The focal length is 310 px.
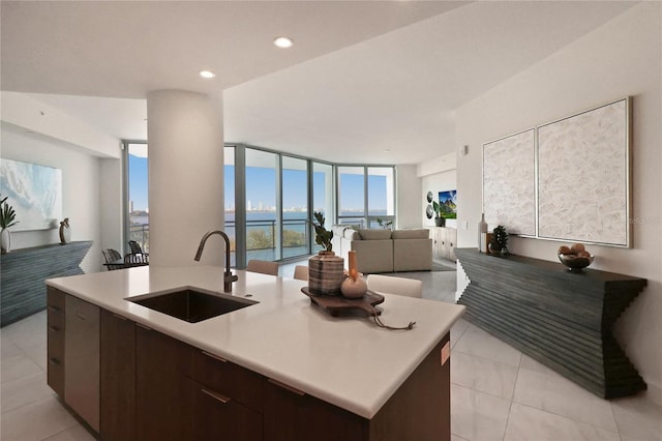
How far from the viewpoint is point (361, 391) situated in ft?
2.54

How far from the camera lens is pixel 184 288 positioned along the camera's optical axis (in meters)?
1.93

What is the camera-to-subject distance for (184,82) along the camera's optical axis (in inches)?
106

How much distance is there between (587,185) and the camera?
249cm

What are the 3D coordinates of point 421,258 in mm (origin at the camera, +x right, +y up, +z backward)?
(1834, -765, -6219)

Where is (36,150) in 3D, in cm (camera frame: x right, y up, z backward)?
(-410, 97, -428)

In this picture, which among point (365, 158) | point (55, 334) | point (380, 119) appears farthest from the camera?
point (365, 158)

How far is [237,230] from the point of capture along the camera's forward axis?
21.3ft

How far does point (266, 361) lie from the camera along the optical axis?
934 mm

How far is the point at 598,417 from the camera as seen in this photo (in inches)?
74.4

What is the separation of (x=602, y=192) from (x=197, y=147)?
11.4 feet

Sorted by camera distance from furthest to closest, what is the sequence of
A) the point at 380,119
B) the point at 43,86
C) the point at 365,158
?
the point at 365,158
the point at 380,119
the point at 43,86

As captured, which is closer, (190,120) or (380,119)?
(190,120)

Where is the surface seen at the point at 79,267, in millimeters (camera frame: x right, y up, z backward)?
(-3947, -737, -4809)

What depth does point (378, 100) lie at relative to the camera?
13.3 feet

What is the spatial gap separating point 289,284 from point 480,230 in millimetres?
2535

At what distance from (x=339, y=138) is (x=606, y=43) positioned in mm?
4210

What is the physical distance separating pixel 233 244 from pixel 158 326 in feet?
17.7

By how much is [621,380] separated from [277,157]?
6649 millimetres

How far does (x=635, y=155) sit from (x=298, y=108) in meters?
3.58

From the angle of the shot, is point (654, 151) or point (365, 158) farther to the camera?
point (365, 158)

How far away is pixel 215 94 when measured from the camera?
9.94 feet

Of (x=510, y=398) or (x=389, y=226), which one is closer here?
(x=510, y=398)
